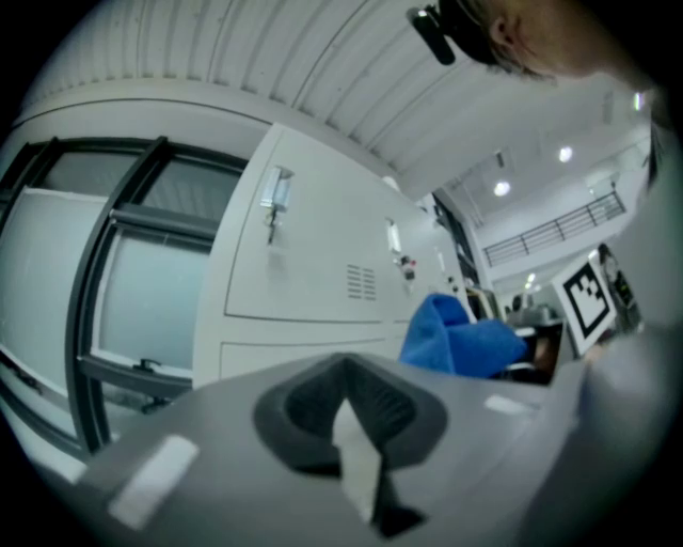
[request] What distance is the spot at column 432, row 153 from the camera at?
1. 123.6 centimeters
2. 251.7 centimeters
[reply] 1
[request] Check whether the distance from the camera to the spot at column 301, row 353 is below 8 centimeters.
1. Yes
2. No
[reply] 2
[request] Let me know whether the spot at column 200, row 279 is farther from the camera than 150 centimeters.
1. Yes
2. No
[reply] 2
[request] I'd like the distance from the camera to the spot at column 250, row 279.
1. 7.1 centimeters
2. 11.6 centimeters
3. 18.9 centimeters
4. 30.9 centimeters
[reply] 3
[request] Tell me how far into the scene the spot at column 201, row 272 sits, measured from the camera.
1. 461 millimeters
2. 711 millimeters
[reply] 2
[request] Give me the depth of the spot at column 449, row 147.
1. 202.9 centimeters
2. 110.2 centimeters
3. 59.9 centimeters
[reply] 2
